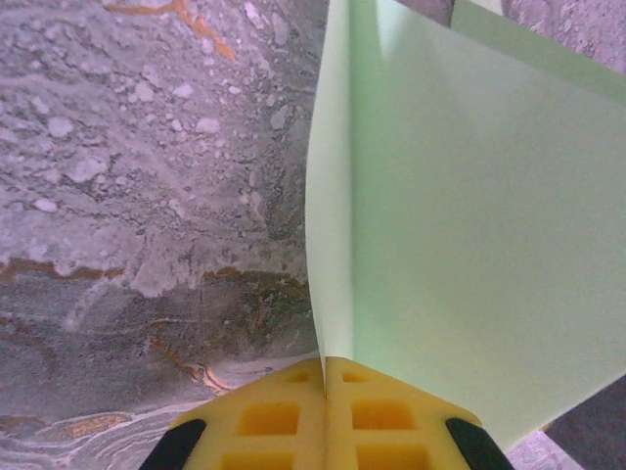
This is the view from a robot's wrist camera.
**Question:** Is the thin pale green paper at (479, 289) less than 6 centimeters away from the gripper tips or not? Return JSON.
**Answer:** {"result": true}

